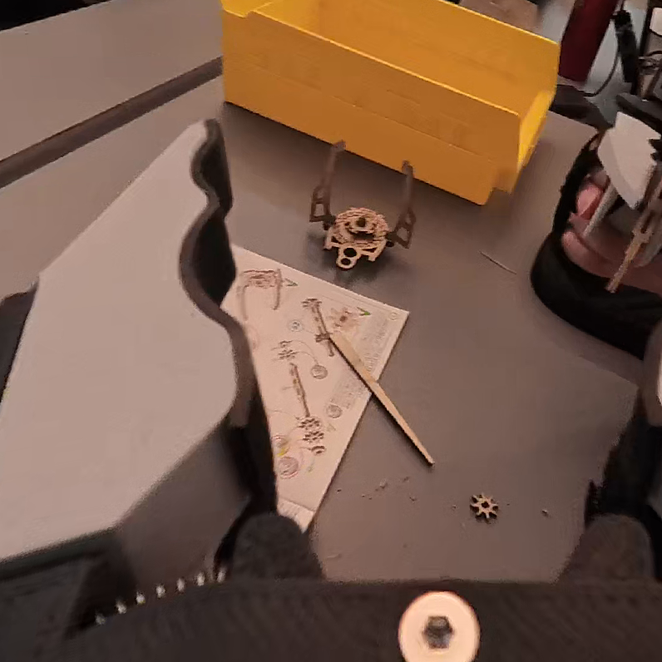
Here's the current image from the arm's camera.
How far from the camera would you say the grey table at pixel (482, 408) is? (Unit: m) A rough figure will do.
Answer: 0.43 m.
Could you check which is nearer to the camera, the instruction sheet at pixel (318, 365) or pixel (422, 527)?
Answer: Pixel (422, 527).
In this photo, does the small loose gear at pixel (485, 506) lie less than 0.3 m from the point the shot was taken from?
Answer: No.
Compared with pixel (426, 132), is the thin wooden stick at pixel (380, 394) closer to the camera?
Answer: Yes.
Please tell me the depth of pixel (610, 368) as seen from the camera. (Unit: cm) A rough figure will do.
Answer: 47 cm.
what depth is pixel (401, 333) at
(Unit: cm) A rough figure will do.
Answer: 46 cm.
